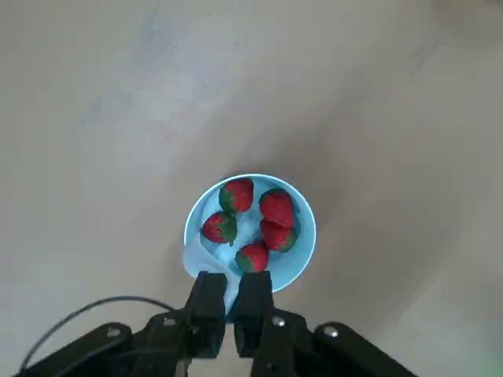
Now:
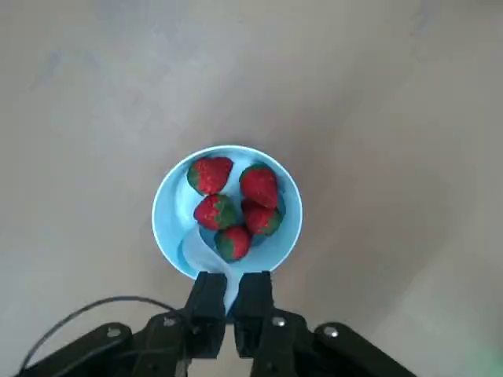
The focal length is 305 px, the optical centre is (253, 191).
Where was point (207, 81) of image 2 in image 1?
[230, 115]
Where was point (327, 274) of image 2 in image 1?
[338, 285]
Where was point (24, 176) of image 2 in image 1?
[71, 201]
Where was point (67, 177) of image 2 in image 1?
[108, 201]
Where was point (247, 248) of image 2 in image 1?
[266, 263]
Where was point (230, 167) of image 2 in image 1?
[251, 191]
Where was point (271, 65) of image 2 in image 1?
[286, 100]
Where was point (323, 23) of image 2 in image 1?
[331, 63]
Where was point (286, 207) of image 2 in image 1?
[301, 226]
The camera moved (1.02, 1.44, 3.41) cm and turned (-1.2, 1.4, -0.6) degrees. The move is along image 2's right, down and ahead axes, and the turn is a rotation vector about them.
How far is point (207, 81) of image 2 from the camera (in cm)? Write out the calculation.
In image 1: (230, 115)
Lens distortion: small
Corrected for the turn = (230, 115) rotated by (1.2, -1.4, 0.6) degrees = (223, 108)
Shift in y = 108 - 81 = 27 px
Pixels from centre = 108 - 191 = -83 px
Depth = (focal length * move down - pixels from centre * move ahead) / shift = (305 * 1.44 - (-83) * 3.41) / 27 = (439.2 - (-283.03)) / 27 = 722.23 / 27 = 26.7 cm
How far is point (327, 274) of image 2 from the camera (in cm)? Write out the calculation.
In image 1: (338, 285)
Lens distortion: small
Corrected for the turn = (338, 285) rotated by (1.2, -1.4, 0.6) degrees = (329, 278)
Shift in y = 278 - 274 = 4 px, too small to triangulate
Estimated depth: about 32.0 cm
